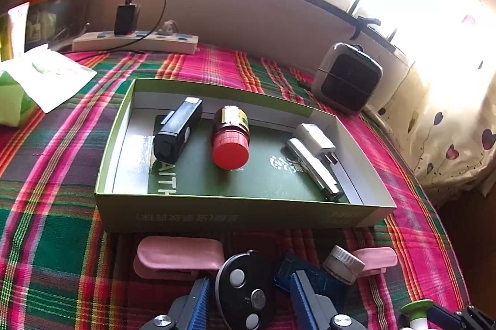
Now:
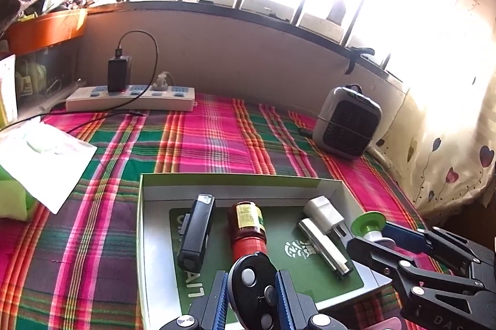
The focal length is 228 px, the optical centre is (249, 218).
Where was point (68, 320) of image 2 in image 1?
[31, 204]
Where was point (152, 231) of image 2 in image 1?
[135, 130]
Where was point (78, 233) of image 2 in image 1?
[64, 132]
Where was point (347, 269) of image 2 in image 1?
[336, 190]
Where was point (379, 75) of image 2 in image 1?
[385, 46]
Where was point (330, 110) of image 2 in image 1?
[330, 62]
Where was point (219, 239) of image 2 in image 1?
[201, 141]
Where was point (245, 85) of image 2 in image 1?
[249, 40]
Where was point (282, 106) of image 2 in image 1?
[284, 64]
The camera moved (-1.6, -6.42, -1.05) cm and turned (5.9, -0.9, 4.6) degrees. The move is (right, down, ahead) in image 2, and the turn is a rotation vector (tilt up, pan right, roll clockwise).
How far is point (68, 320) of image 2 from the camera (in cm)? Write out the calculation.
Same point in image 1: (31, 204)
Lens distortion: too large to triangulate
Estimated depth ≈ 11.8 cm
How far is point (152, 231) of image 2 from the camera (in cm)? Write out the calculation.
Same point in image 1: (135, 130)
Lens distortion: too large to triangulate
Estimated depth ≈ 19.2 cm
